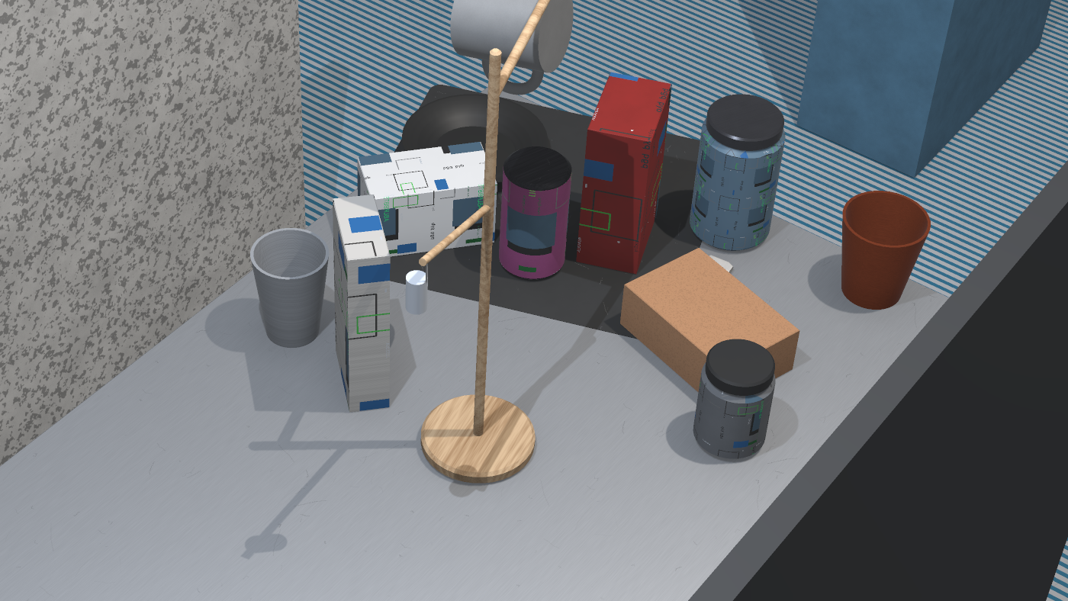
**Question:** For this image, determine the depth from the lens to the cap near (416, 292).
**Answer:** 1.58 meters.

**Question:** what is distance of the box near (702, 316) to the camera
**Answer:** 1.92 meters.

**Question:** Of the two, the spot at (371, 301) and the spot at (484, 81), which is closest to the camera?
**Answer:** The spot at (371, 301).

